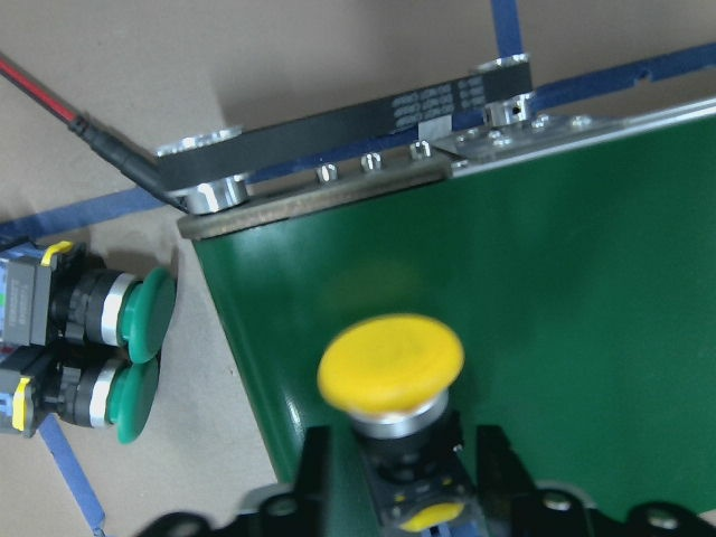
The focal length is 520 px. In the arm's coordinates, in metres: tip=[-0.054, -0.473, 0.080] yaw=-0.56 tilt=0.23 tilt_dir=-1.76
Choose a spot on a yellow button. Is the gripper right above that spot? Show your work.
Yellow button: pixel (392, 363)
Going straight down, the gripper lands at: (401, 456)
Gap right in the image: about -0.004 m
Gap up in the image: about 0.035 m
Image right, in the arm's axes = (cos(yaw), sin(yaw)) = (cos(-0.56), sin(-0.56)) = (0.847, -0.531)
Image up, in the arm's axes = (-sin(yaw), cos(yaw)) = (0.531, 0.847)
Move = gap right * image right + gap up * image up = -0.004 * (0.847, -0.531) + 0.035 * (0.531, 0.847) = (0.015, 0.032) m
Target = tip + move = (-0.054, -0.473) + (0.015, 0.032) = (-0.039, -0.441) m
Length of the move = sqrt(0.015^2 + 0.032^2) = 0.035 m
Lined up (within 0.02 m)? 0.035 >= 0.02, so no
